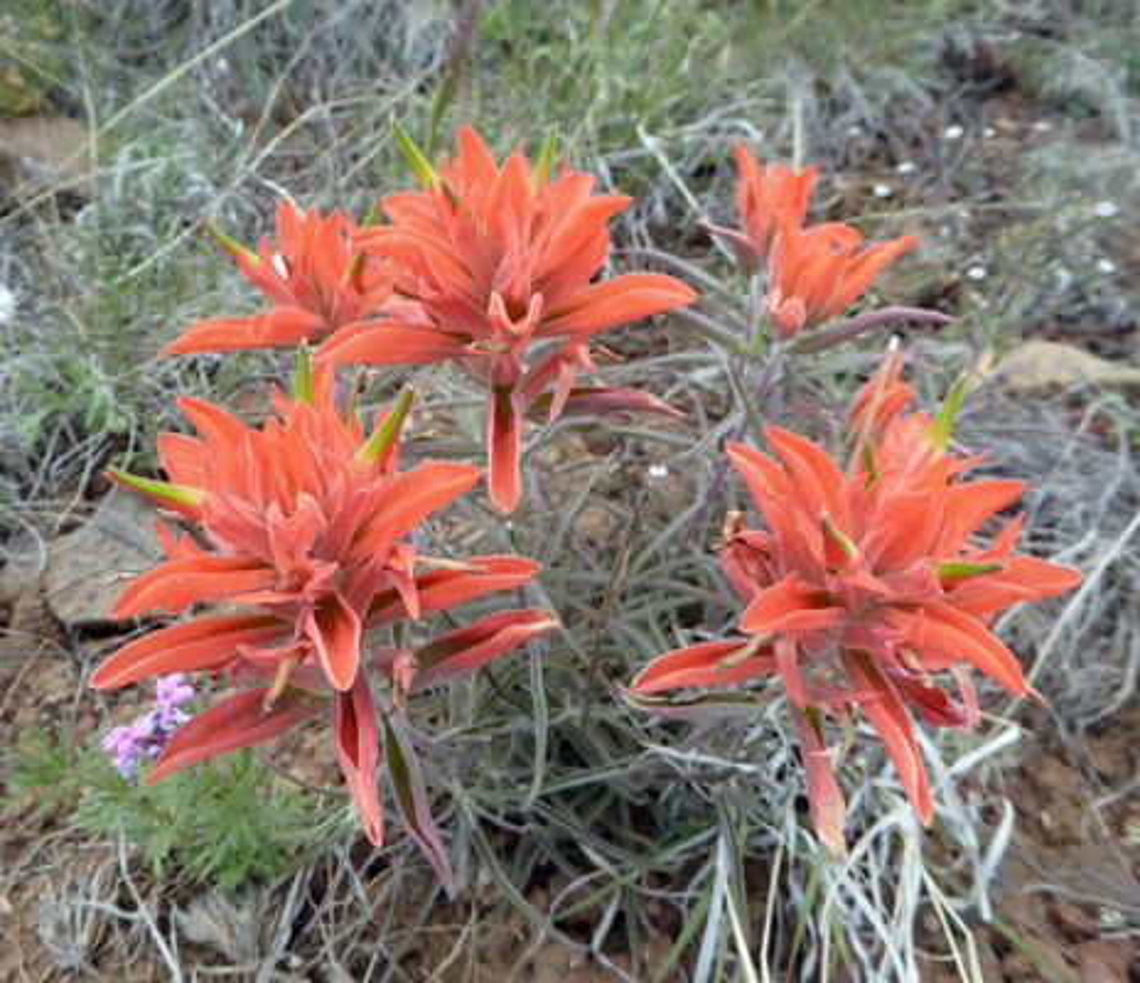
How far from the camera would you say the narrow green leaf at (413, 799) is in centimeters? Just the number.
22.3
Tell me the distance from the camera to the point at (1138, 571). Report lengths in centimeters. Just the number.
37.3
Is the yellow-green bract tip at (386, 431) nearer the camera than the purple flower cluster at (151, 726) is? Reply YES or NO.
YES
Given the point at (3, 502) and the point at (956, 642), return the one farther from the camera.
point at (3, 502)
From the camera, how far is the scarlet paintbrush flower at (308, 586) in centimeters? Just the number.
19.5
Given 40 cm, is the point at (259, 453) nearer the camera than that? Reply YES or NO.
YES
